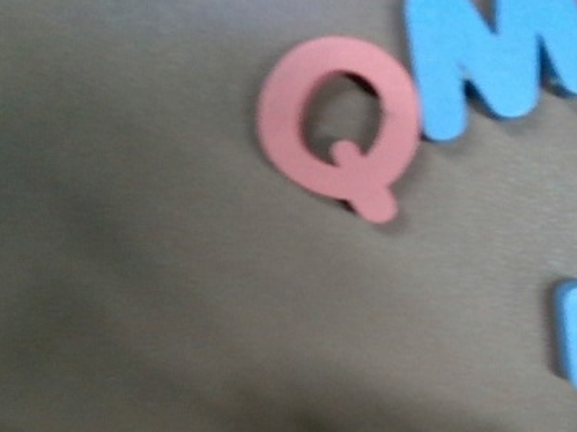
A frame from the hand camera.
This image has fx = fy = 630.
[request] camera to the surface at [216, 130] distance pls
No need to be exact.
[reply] 6 inches
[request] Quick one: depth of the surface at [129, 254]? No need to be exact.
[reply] 6 inches
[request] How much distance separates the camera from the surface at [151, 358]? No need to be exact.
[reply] 6 inches
